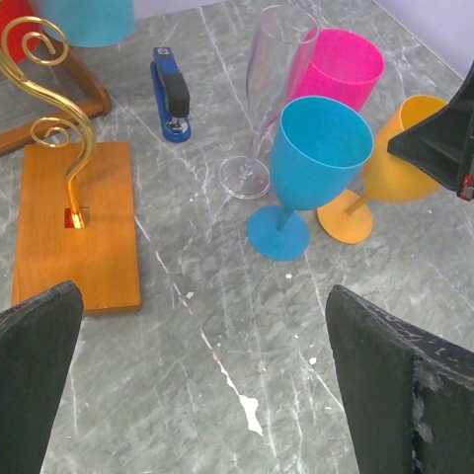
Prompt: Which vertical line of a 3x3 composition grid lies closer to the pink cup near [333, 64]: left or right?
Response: right

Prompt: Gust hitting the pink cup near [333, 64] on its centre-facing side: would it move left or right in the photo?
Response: right

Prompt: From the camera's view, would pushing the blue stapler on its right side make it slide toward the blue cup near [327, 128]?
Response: no

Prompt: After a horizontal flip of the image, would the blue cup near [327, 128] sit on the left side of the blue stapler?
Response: yes

